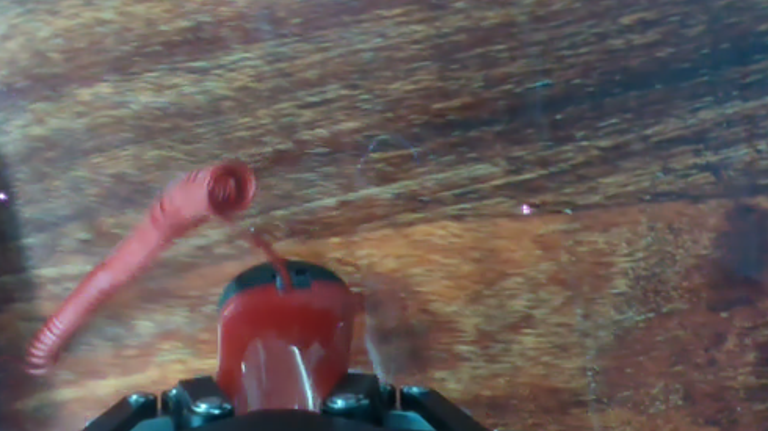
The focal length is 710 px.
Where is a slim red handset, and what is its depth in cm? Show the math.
Pixel: (210, 195)
Endpoints: (34, 338), (246, 166)
Apparent size = sqrt((246 - 34)^2 + (338 - 166)^2) = 273 px
Physical size ≈ 15.0 cm
Depth = focal length * physical size / apparent size = 710 * 15.0 / 273 = 39.0 cm
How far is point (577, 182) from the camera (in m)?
0.343
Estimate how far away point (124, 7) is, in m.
0.360
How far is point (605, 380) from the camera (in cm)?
35.2
